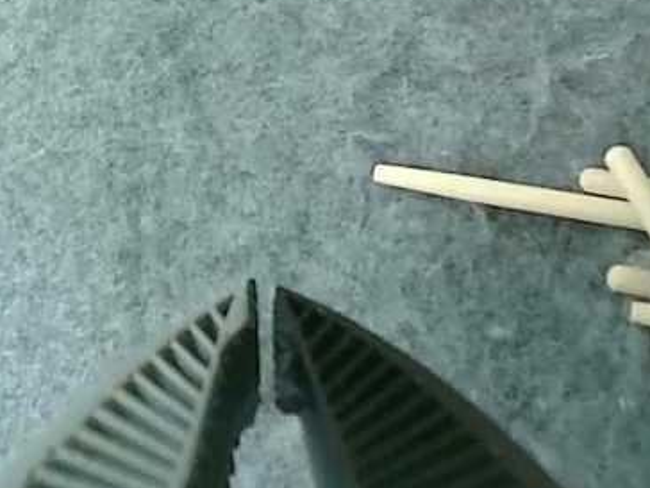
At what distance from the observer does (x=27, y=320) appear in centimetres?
21.2

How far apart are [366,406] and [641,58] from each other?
11.9 cm

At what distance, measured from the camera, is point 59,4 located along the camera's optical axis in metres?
0.231

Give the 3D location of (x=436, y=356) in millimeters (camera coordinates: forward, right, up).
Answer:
(180, 25, -25)

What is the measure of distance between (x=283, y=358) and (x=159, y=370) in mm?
19

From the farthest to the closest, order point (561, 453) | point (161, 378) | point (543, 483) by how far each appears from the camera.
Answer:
point (561, 453) > point (161, 378) > point (543, 483)

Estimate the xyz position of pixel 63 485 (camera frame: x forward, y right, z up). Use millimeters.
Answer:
(89, -28, -26)

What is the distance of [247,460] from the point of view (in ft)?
0.614

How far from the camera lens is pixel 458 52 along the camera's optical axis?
0.635ft

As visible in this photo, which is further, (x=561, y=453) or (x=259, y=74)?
(x=259, y=74)

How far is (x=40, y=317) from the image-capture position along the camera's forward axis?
0.691ft

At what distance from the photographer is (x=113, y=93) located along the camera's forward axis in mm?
219

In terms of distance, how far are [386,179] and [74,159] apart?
8.8cm

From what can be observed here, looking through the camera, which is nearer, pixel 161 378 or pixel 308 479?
pixel 161 378

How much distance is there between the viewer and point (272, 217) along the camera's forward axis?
0.198m

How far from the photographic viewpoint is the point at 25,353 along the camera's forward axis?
0.688 feet

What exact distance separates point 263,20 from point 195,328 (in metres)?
0.116

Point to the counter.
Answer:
(24,13)
